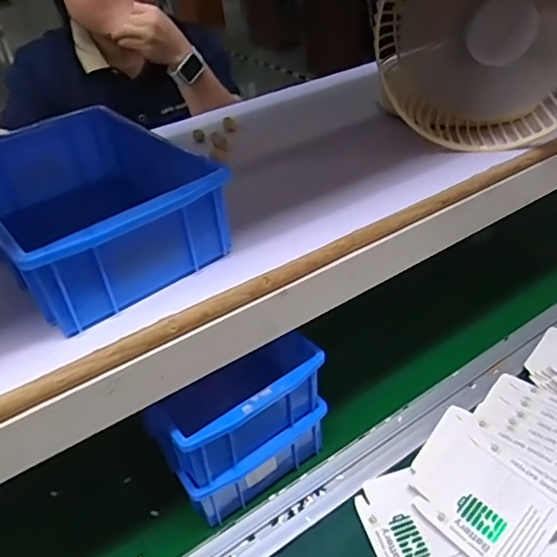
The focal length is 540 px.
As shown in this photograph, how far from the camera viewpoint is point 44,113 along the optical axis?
3.018 ft

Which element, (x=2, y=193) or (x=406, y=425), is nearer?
(x=2, y=193)

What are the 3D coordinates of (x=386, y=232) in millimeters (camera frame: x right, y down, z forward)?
(80, -35, 399)

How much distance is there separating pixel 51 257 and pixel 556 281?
39.67 inches

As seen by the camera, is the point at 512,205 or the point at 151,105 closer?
the point at 512,205

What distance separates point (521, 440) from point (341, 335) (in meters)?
0.937

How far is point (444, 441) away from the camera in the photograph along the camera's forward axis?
475mm

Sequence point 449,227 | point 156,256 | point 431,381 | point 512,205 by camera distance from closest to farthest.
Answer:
point 156,256
point 512,205
point 449,227
point 431,381

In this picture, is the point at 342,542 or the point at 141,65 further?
the point at 141,65

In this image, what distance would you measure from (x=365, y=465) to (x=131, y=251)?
30.0cm

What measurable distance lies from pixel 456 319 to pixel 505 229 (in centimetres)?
28.8

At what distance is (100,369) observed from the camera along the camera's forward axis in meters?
0.318

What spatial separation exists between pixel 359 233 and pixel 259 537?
265 mm

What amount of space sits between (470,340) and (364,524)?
0.912m

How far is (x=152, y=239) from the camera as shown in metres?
0.330

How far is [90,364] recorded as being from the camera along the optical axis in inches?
12.38

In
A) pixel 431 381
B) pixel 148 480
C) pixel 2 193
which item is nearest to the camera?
pixel 2 193

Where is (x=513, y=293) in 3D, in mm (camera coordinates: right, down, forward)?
(508, 32, 1152)

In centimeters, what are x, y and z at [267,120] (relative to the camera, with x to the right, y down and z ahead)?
(-1.1, -15.8, 53.8)

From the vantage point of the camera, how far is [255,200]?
59.4 centimetres

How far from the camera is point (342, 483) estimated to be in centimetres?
48.5

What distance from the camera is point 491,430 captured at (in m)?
0.476

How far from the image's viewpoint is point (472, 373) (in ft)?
1.864
